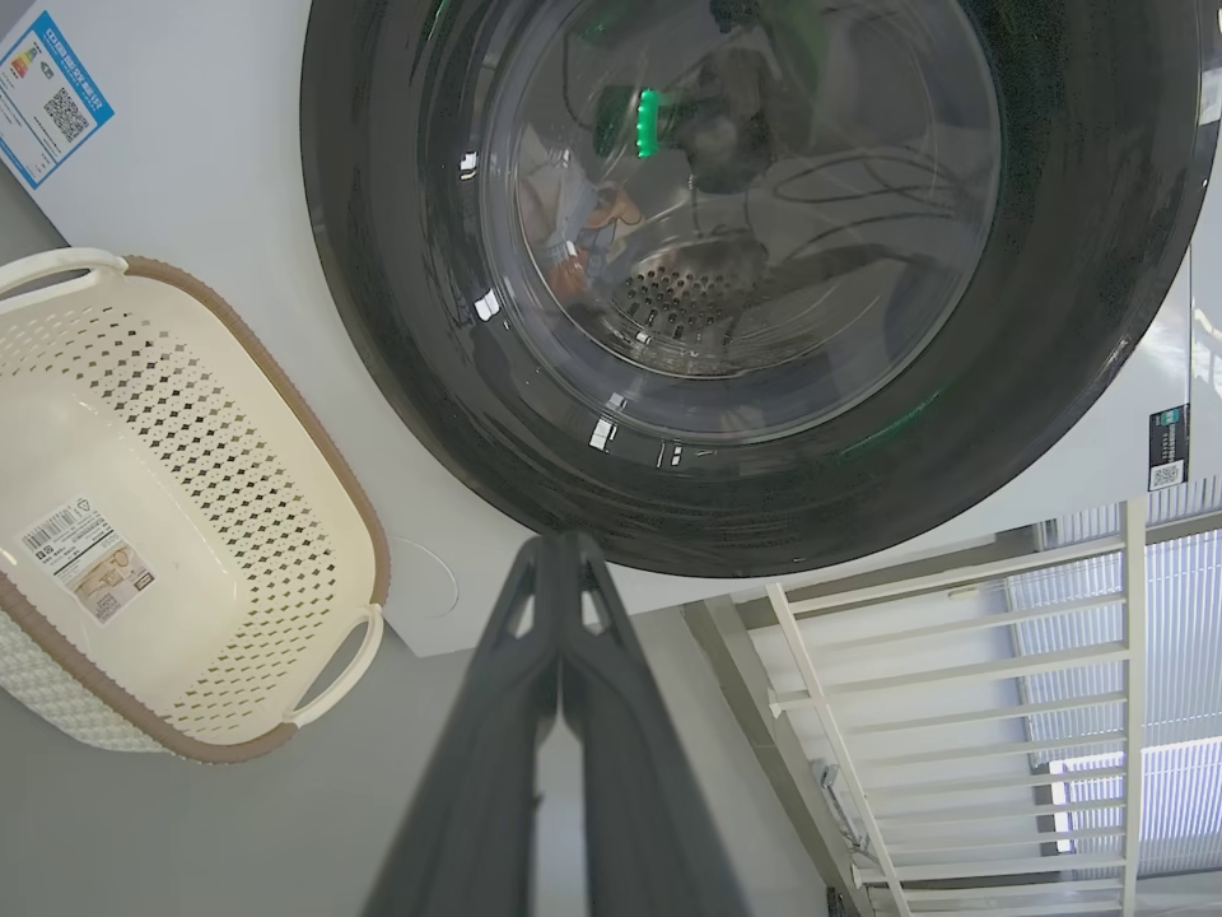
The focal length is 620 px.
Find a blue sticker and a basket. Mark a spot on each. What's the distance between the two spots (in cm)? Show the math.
Blue sticker: at (42, 110), depth ≈ 38.4 cm
Basket: at (103, 501), depth ≈ 42.5 cm
Gap in the image plane ≈ 25.8 cm
Depth gap = 42.5 - 38.4 = 4.1 cm
Total distance = √(gap in the image plane² + depth gap²) = √(25.8² + 4.1²) = 26.1 cm
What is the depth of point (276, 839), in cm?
46.1
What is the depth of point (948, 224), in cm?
33.0
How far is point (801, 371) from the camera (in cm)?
40.0
